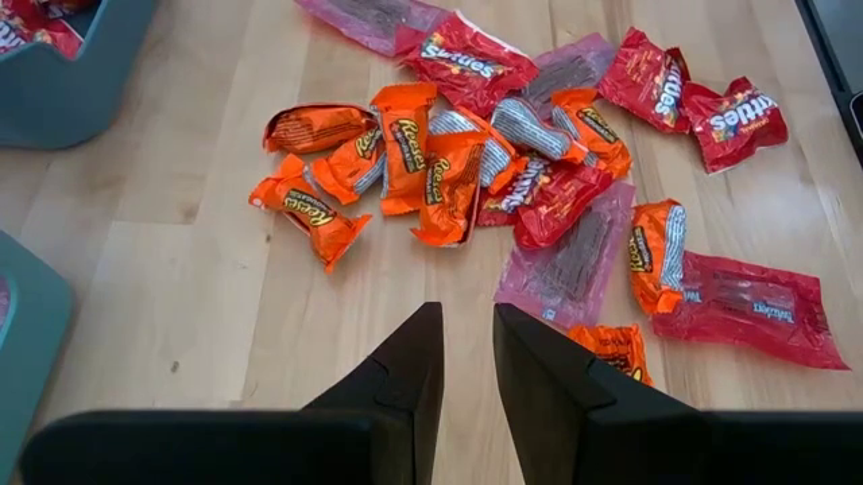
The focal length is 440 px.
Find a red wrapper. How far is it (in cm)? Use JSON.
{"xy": [738, 123], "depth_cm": 30.7}
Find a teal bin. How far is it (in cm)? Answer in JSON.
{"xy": [61, 93], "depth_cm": 23.4}
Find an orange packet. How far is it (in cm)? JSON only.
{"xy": [283, 194], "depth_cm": 25.0}
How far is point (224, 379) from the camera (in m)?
0.229
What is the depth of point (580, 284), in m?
0.265
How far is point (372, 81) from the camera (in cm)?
31.4
